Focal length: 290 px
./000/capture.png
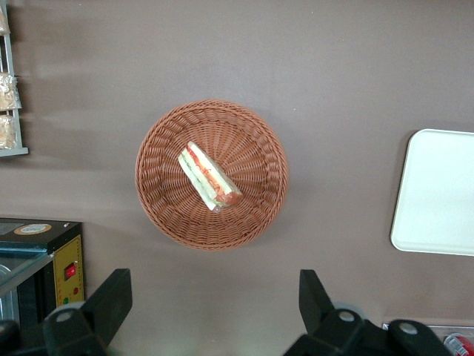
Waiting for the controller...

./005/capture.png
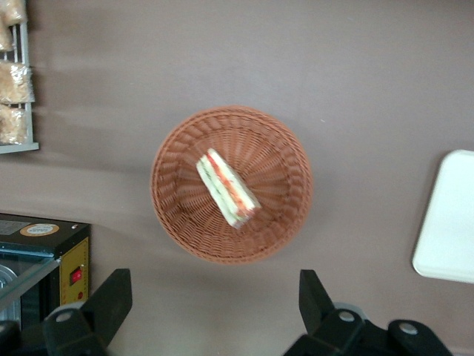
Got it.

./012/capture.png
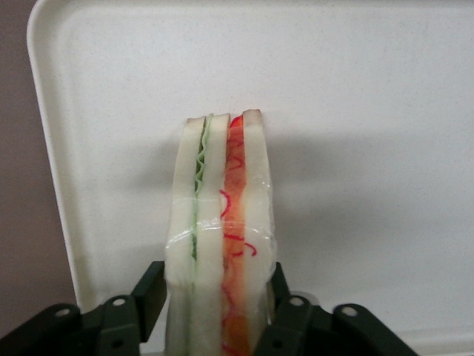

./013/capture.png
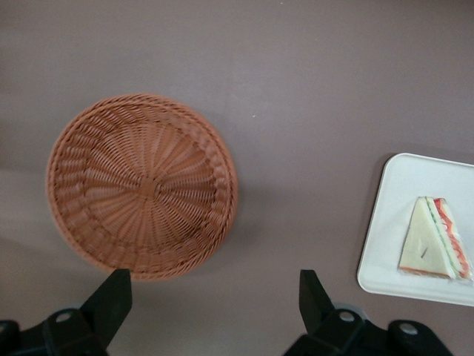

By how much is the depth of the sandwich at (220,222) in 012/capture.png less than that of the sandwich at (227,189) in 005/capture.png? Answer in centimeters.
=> 35.6 cm
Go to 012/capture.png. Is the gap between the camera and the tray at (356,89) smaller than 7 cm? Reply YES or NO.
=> NO
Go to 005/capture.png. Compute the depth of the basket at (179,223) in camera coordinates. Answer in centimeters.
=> ~55.7 cm
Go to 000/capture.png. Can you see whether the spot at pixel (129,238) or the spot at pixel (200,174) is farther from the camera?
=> the spot at pixel (129,238)
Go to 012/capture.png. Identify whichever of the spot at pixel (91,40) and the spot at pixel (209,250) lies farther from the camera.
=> the spot at pixel (91,40)
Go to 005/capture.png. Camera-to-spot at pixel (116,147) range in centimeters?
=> ~56.2 cm
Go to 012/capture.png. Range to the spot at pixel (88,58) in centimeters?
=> ~16.6 cm
